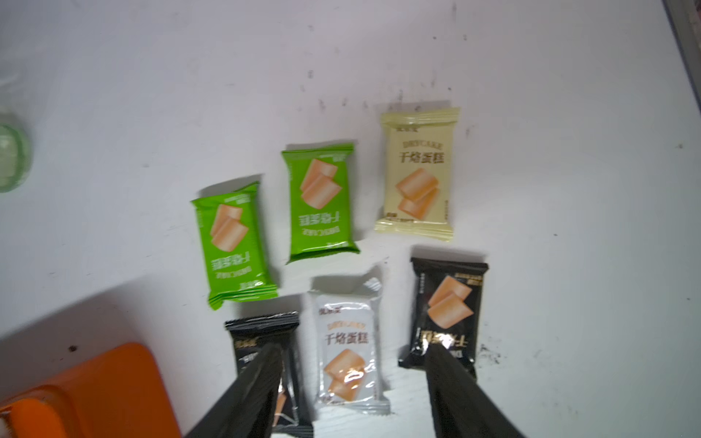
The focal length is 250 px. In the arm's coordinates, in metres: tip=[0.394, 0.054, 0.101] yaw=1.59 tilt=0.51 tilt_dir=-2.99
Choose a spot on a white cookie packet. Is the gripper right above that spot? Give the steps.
White cookie packet: pixel (347, 314)
Where the gripper would land: (359, 298)
Offset right in the image ≈ -0.008 m
Offset up in the image ≈ -0.010 m
Image right, in the arm's axes = (cos(yaw), sin(yaw)) = (cos(1.59), sin(1.59)) = (-0.019, 1.000)
Image up, in the arm's axes = (-sin(yaw), cos(yaw)) = (-1.000, -0.019)
Move = offset right · image right + offset up · image up = -0.008 · (-0.019, 1.000) + (-0.010) · (-1.000, -0.019) = (0.010, -0.008) m
Goal = tip + move = (0.394, 0.054) + (0.010, -0.008) = (0.404, 0.046) m
Length of the move = √(0.010² + (-0.008)²) = 0.013 m
Lined up (within 0.02 m)? 0.013 < 0.02, so yes
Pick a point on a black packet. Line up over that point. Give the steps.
Black packet: pixel (456, 336)
Where the gripper would land: (359, 298)
Offset right in the image ≈ 0.067 m
Offset up in the image ≈ -0.022 m
Image right, in the arm's axes = (cos(yaw), sin(yaw)) = (cos(1.59), sin(1.59)) = (-0.019, 1.000)
Image up, in the arm's axes = (-sin(yaw), cos(yaw)) = (-1.000, -0.019)
Move = offset right · image right + offset up · image up = 0.067 · (-0.019, 1.000) + (-0.022) · (-1.000, -0.019) = (0.021, 0.067) m
Goal = tip + move = (0.394, 0.054) + (0.021, 0.067) = (0.415, 0.121) m
Length of the move = √(0.021² + 0.067²) = 0.070 m
Already lined up (within 0.02 m)? 0.070 ≥ 0.02, so no
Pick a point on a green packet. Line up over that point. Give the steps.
Green packet: pixel (227, 216)
Where the gripper would land: (359, 298)
Offset right in the image ≈ -0.097 m
Offset up in the image ≈ 0.054 m
Image right, in the arm's axes = (cos(yaw), sin(yaw)) = (cos(1.59), sin(1.59)) = (-0.019, 1.000)
Image up, in the arm's axes = (-sin(yaw), cos(yaw)) = (-1.000, -0.019)
Move = offset right · image right + offset up · image up = -0.097 · (-0.019, 1.000) + 0.054 · (-1.000, -0.019) = (-0.052, -0.098) m
Goal = tip + move = (0.394, 0.054) + (-0.052, -0.098) = (0.342, -0.044) m
Length of the move = √((-0.052)² + (-0.098)²) = 0.111 m
Already lined up (within 0.02 m)? 0.111 ≥ 0.02, so no
